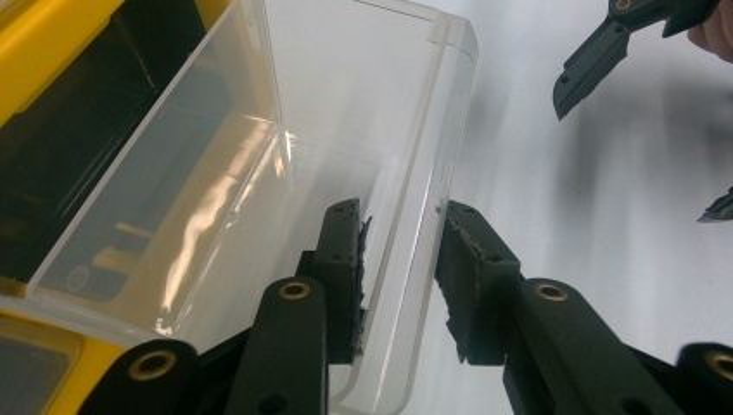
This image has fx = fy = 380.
Compute the depth of pixel [251, 146] in camera coordinates. I need it in centimeters. Reply in plain English.
In this image, the depth of pixel [251, 146] is roughly 20.7 centimetres.
Which has the larger distance to the camera, pixel [623, 31] or pixel [673, 239]? Reply in plain English.
Measured from the camera, the farther of pixel [623, 31] and pixel [673, 239] is pixel [673, 239].
Could you tell me how far apart pixel [645, 114] and pixel [640, 332] really are? I need it in centimeters. Reply in plain English.
Pixel [640, 332] lies at a distance from pixel [645, 114] of about 15.0 centimetres.
I'd like the distance from the camera to pixel [645, 114]. I need it in centimeters. Reply in plain English.
Measured from the camera, pixel [645, 114] is 25.1 centimetres away.
From the camera, how far is pixel [706, 372]? I need it in centimeters. Reply in plain English.
Pixel [706, 372] is at a depth of 5.4 centimetres.
Which would the camera see as farther away: pixel [668, 223] or pixel [640, 332]? Reply in plain English.
Of pixel [668, 223] and pixel [640, 332], the camera is farther from pixel [668, 223].
